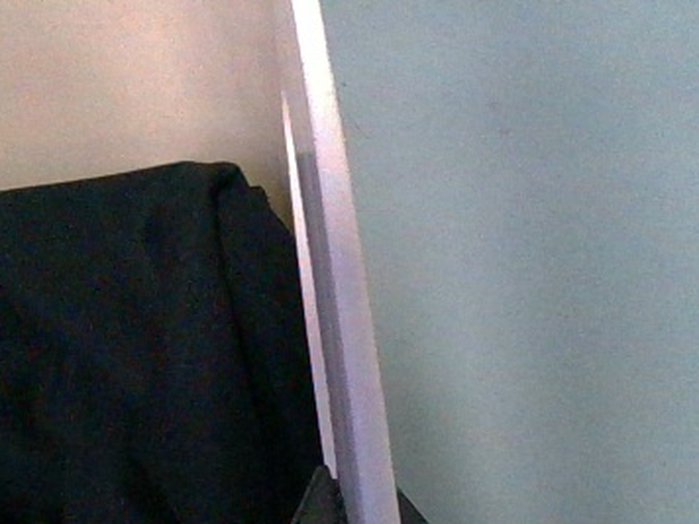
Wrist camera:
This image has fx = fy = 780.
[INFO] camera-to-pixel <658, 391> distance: 370 mm
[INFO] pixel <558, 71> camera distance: 428 mm
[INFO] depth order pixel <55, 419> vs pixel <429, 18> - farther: pixel <429, 18>
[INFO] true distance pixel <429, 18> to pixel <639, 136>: 126 mm
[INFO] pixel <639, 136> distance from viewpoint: 415 mm
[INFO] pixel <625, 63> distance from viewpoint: 430 mm
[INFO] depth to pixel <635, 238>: 396 mm
